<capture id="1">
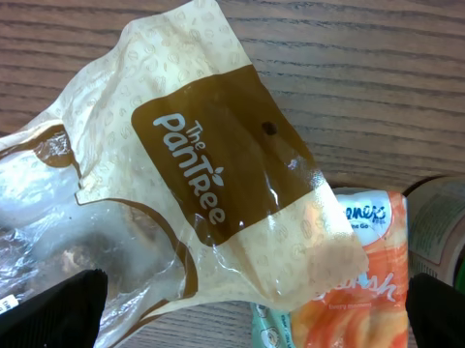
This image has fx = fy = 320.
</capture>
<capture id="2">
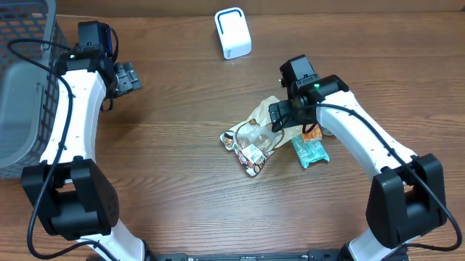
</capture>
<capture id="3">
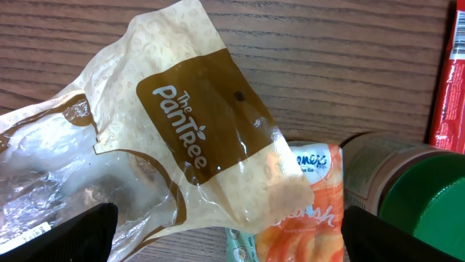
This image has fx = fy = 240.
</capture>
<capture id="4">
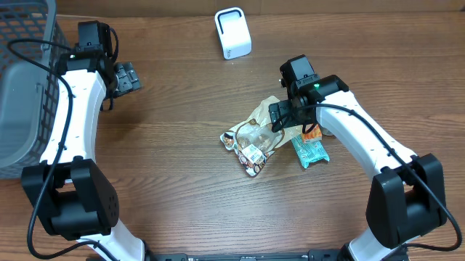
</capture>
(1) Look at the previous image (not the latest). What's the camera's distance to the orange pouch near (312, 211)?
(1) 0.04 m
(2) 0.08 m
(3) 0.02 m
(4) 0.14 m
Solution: (4)
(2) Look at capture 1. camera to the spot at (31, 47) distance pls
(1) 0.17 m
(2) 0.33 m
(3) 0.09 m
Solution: (1)
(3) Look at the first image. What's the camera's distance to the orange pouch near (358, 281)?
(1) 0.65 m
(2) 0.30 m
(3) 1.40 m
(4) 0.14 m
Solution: (4)
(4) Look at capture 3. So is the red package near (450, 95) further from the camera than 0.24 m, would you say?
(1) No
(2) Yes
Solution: (1)
